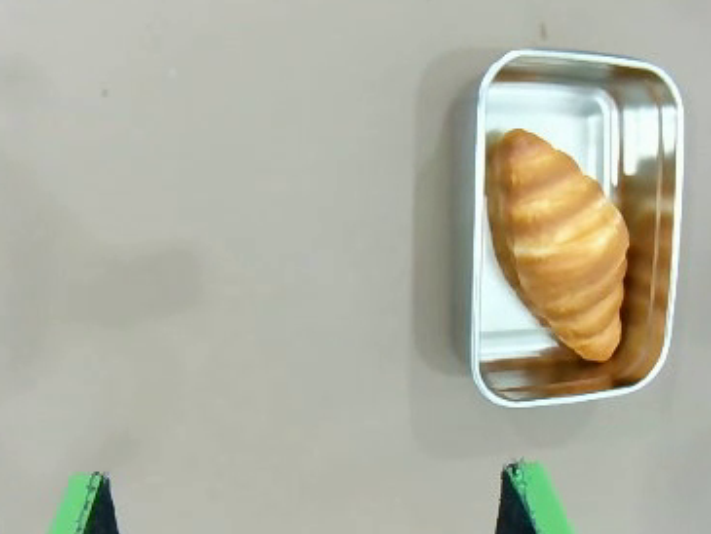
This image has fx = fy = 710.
Query: Please tell me the depth of point (6, 209) as seen from the camera.
Result: 344 millimetres.
Query: Measure the straight-line distance from point (386, 355) to point (620, 365).
Result: 149 millimetres.
Query: From the camera, how far is point (620, 365)?
Result: 419 millimetres.
